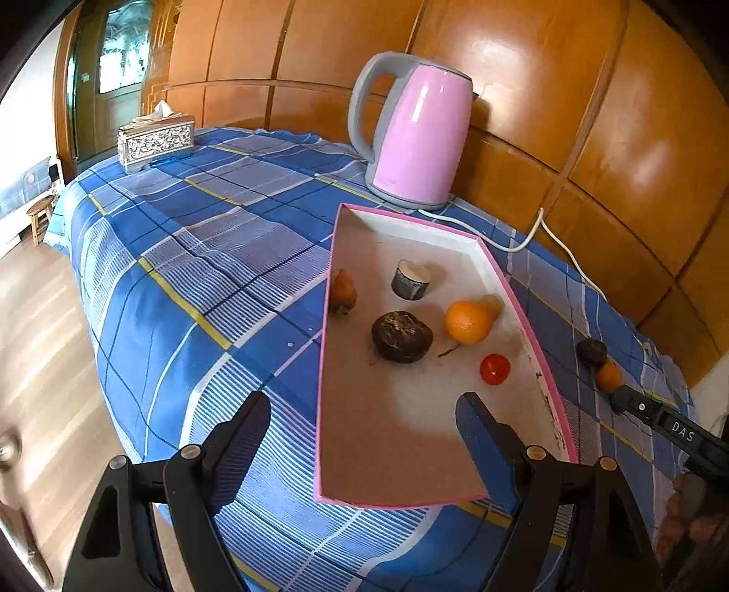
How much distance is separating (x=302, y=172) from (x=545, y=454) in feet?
1.625

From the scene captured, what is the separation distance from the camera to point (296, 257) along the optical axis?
0.269 m

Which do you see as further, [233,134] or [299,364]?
[233,134]

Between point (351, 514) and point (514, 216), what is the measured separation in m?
0.580

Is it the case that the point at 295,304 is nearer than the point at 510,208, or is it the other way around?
the point at 295,304

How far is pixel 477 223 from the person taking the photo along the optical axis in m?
0.444

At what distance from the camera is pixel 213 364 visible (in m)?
0.174

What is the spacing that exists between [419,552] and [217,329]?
209mm

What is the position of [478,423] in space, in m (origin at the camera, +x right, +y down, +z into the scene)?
(0.042, 0.038, 0.090)

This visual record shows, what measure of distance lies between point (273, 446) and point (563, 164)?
62.5 centimetres

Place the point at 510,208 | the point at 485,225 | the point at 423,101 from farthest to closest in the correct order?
the point at 510,208 > the point at 485,225 > the point at 423,101

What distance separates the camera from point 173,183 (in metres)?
0.347

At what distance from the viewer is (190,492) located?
51 millimetres

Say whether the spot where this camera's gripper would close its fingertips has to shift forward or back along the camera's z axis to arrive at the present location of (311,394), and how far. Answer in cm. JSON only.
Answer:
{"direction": "forward", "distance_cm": 4.3}

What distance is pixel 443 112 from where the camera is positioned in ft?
1.000

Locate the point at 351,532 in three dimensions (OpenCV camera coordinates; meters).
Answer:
(-0.007, 0.134, 0.137)

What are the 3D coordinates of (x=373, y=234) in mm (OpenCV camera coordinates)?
(14, -98, 322)

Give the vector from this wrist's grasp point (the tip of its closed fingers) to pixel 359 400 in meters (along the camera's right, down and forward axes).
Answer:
(-0.002, 0.020, 0.047)

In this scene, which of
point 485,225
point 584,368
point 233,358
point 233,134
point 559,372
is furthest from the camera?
point 233,134

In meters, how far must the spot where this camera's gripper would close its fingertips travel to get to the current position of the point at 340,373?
0.060

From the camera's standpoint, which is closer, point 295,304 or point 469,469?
point 469,469

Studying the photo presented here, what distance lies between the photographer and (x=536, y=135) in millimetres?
374

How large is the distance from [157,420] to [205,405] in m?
0.064

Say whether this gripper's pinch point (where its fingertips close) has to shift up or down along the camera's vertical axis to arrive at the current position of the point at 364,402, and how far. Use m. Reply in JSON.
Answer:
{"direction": "down", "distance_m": 0.021}

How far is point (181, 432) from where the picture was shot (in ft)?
0.537

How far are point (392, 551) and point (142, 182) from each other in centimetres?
59.9

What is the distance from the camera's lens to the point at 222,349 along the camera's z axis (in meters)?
0.181
